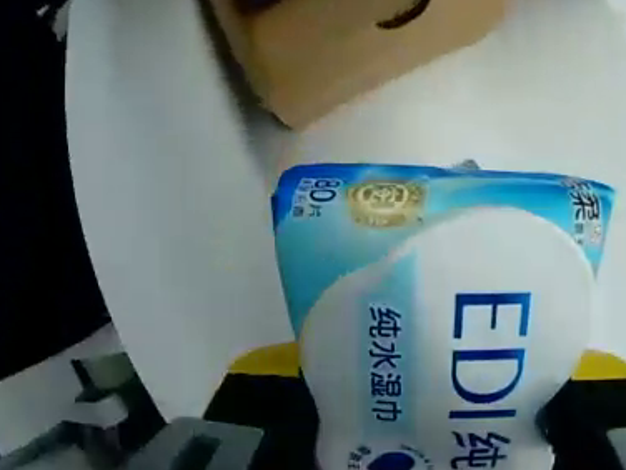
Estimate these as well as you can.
* **range delta the spot at pixel (210, 9) minus the spot at pixel (605, 205):** 18 cm.
* **farther item, the spot at pixel (551, 245) vs the spot at pixel (297, 300):** The spot at pixel (297, 300).
* **measured depth of the spot at pixel (193, 380):** 26 cm.
* **the spot at pixel (571, 400) depth (from camera):** 6 cm.
